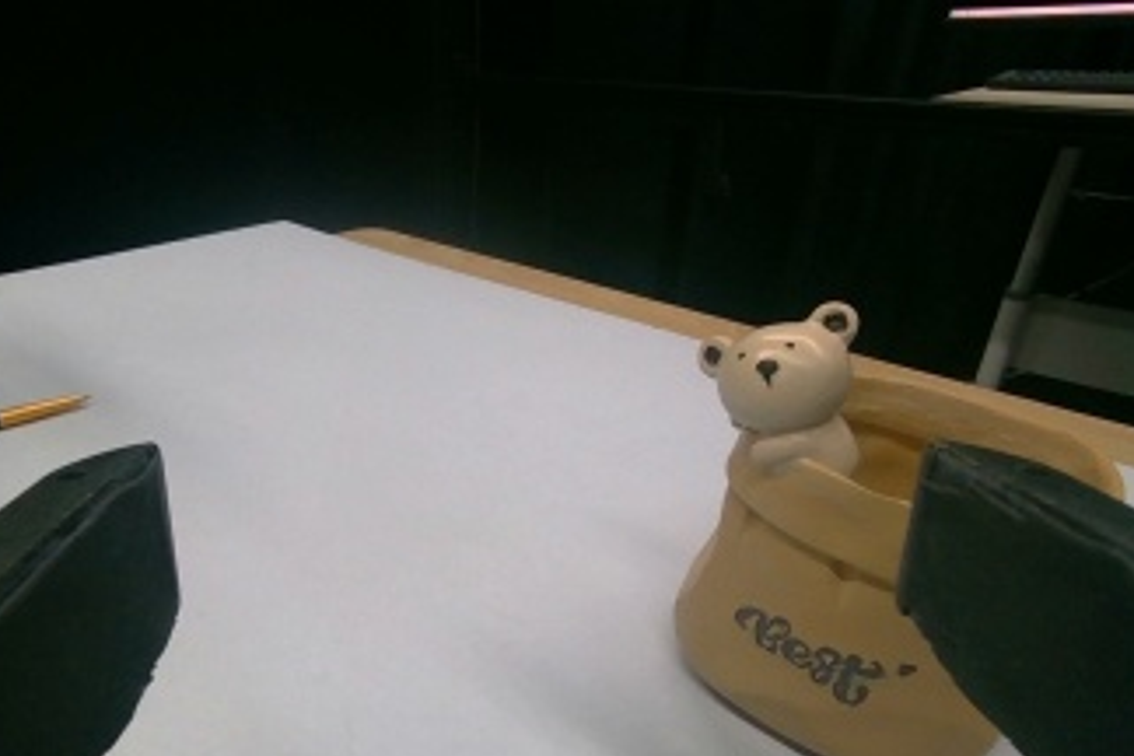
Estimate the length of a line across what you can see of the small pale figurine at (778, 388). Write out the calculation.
Actual size ~ 3.2 cm
Endpoints: (778, 323), (778, 467)
Size in pixels = 467 - 323 = 144 px
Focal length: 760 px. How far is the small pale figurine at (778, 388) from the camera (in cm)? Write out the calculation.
Distance from the camera = focal length * actual size / size in pixels = 760 * 3.2 / 144 = 16.9 cm
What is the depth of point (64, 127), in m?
0.991
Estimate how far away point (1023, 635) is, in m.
0.071
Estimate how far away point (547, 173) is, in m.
1.413
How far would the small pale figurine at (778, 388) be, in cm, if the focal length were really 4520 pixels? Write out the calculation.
Distance from the camera = focal length * actual size / size in pixels = 4520 * 3.2 / 144 = 100.4 cm
